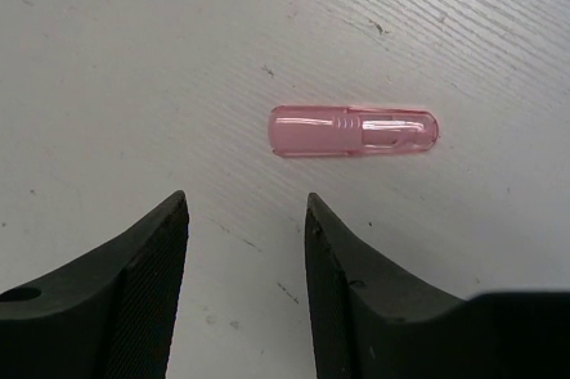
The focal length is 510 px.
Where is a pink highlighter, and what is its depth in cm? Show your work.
Position in the image: (301, 130)
Endpoints: (269, 131), (438, 131)
Size in pixels = 438 - 269 = 169 px
Real size: about 8.5 cm
Depth = focal length * real size / size in pixels = 510 * 8.5 / 169 = 25.7 cm
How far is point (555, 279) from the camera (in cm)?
24.8
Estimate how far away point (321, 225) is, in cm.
11.9
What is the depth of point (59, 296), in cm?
7.4
